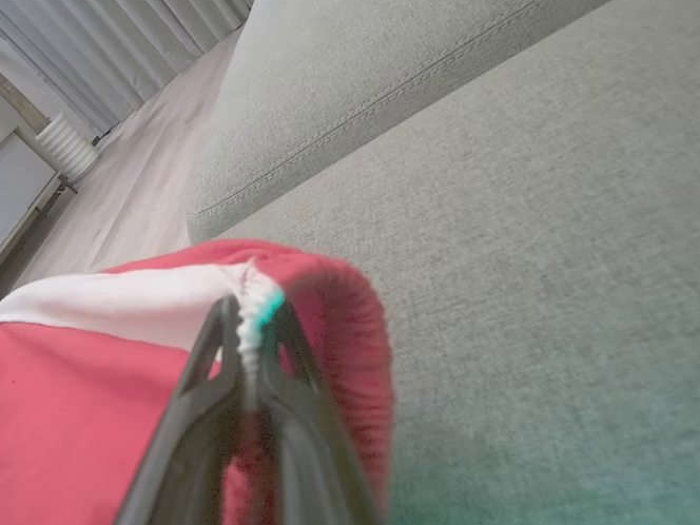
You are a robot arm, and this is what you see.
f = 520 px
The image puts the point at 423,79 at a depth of 0.402 m.
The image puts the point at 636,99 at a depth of 0.178 m.
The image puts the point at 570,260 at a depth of 0.142 m.
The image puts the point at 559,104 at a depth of 0.199 m.
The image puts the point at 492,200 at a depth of 0.176 m.
